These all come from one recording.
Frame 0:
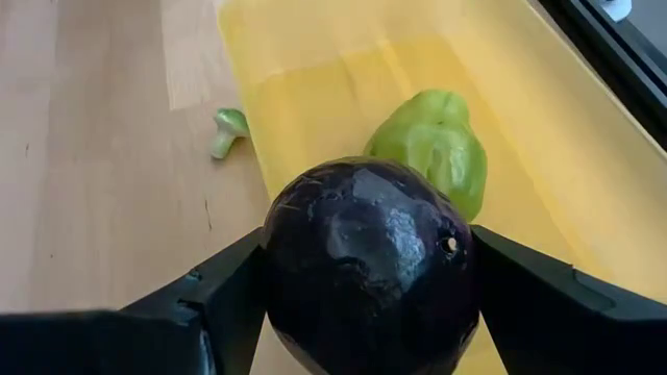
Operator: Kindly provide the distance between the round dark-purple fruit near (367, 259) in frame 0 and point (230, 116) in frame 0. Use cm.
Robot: 19.5
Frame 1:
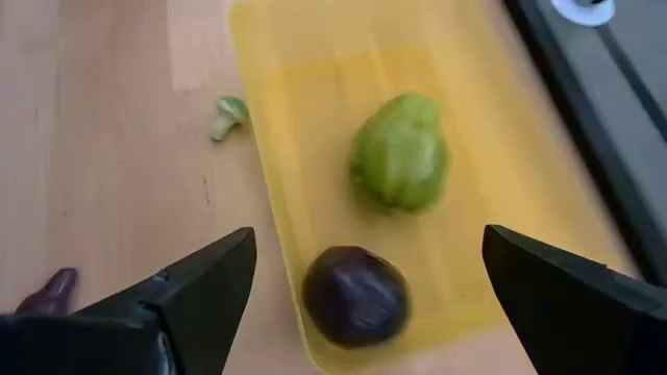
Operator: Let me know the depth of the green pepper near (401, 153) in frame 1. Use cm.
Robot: 23.0
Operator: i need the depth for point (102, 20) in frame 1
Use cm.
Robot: 31.8
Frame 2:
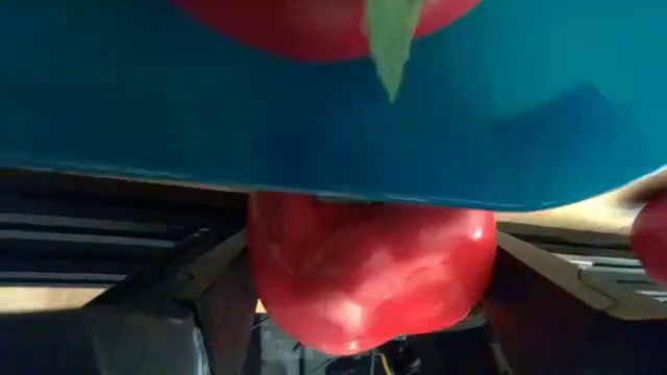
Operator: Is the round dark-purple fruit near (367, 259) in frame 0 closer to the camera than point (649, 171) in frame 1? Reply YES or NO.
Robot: YES
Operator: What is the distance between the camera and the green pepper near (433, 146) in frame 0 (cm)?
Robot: 18.6
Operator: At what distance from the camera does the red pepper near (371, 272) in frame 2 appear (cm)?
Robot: 7.9
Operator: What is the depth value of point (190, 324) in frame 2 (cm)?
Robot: 6.1
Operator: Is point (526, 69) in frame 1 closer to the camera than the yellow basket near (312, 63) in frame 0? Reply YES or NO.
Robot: NO
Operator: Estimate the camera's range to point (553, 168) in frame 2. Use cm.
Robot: 6.3
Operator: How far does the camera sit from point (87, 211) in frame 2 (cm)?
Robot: 13.2
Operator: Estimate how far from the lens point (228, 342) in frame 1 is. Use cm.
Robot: 8.8
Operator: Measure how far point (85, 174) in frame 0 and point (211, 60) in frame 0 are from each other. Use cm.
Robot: 13.5
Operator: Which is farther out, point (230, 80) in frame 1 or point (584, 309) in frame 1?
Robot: point (230, 80) in frame 1
